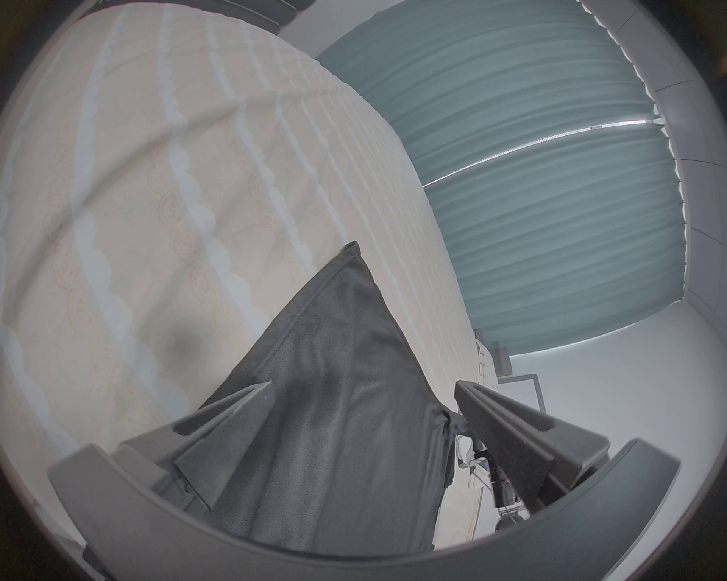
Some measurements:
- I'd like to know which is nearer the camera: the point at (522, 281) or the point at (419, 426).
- the point at (419, 426)
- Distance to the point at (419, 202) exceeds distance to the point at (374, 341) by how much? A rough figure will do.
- 56 cm
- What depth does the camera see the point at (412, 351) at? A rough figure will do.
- 31 cm
